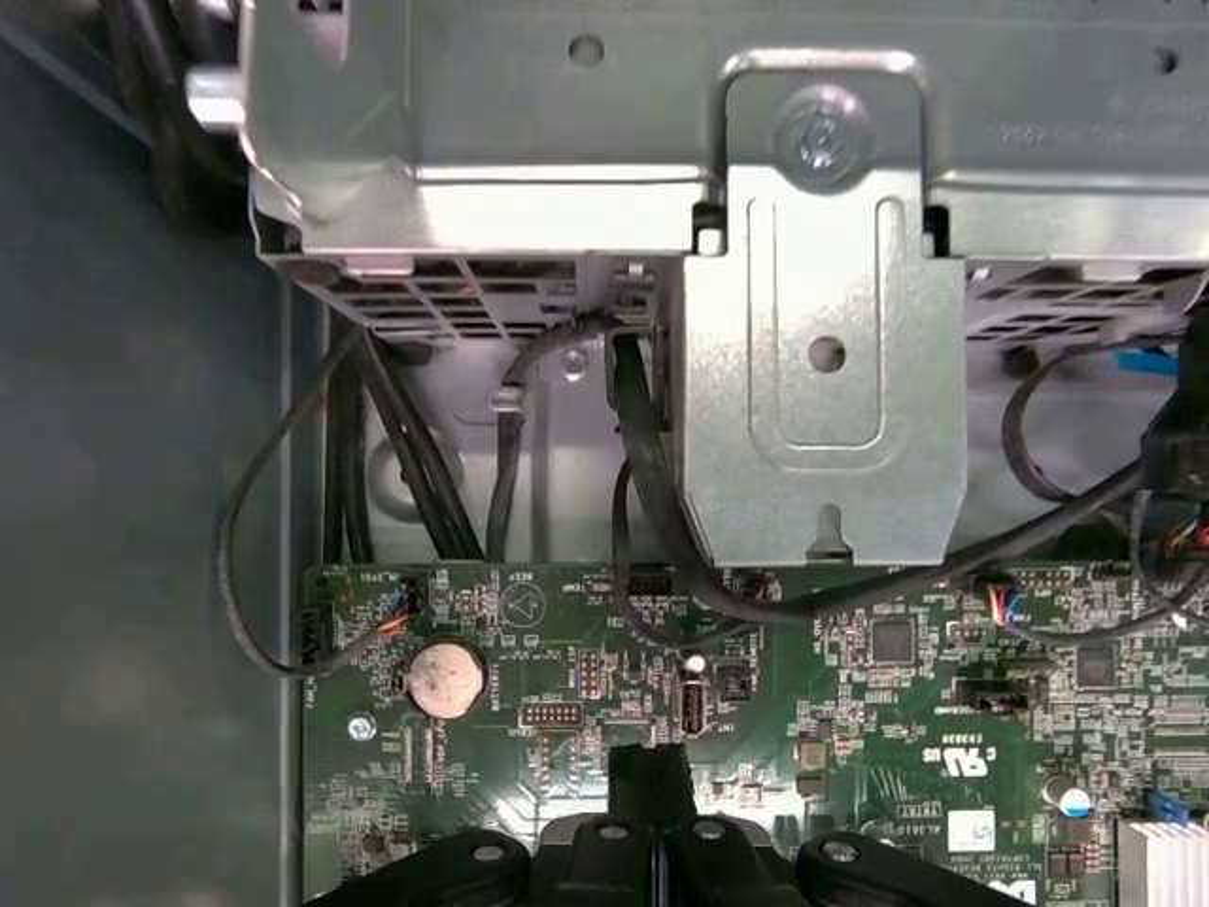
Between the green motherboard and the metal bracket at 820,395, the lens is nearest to the metal bracket.
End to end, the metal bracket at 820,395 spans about three inches.
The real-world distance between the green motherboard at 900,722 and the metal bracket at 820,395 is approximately five inches.
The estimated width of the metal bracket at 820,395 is two inches.
